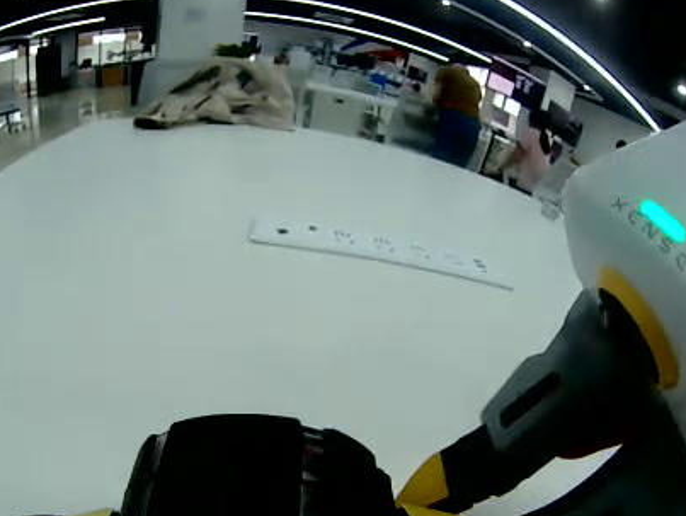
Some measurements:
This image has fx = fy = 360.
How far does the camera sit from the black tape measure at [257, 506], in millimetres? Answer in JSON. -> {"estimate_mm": 59}
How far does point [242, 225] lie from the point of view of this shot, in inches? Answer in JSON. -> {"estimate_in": 13.5}
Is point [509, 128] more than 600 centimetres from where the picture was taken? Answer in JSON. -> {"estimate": false}
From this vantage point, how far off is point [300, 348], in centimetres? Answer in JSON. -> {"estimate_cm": 22.3}
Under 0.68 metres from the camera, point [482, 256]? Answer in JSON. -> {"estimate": true}
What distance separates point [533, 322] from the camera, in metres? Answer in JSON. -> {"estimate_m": 0.344}
